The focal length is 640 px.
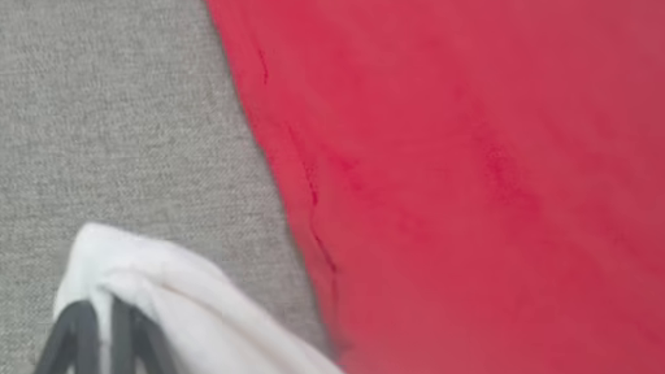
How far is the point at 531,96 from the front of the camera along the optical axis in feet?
0.73

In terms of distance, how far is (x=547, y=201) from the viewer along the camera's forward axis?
19.5cm

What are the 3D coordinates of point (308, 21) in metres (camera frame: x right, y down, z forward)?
(-0.009, -0.055, 0.227)

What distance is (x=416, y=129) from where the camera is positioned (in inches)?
8.01

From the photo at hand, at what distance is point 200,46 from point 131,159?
0.05 metres

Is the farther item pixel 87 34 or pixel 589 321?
pixel 87 34

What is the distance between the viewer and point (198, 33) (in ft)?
0.69

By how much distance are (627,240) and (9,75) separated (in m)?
0.18

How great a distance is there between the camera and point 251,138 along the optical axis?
18.5 centimetres

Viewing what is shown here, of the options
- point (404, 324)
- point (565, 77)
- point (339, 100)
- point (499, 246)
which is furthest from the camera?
point (565, 77)

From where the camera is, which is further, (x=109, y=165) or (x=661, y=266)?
(x=661, y=266)

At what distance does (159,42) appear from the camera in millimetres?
205

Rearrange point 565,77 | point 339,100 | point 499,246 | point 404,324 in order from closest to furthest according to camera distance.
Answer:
point 404,324
point 499,246
point 339,100
point 565,77

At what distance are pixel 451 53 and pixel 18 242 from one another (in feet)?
0.49

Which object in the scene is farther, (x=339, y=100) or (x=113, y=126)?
(x=339, y=100)

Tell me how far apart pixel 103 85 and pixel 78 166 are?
33mm

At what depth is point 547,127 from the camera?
0.703 ft

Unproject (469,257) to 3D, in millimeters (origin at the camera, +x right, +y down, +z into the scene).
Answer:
(34, 18, 177)

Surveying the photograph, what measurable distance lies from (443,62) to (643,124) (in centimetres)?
6.0

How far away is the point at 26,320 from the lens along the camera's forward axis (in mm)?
133

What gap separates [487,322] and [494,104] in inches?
2.99

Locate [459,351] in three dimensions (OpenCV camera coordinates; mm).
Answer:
(29, 39, 160)

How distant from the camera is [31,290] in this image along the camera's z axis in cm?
13.8
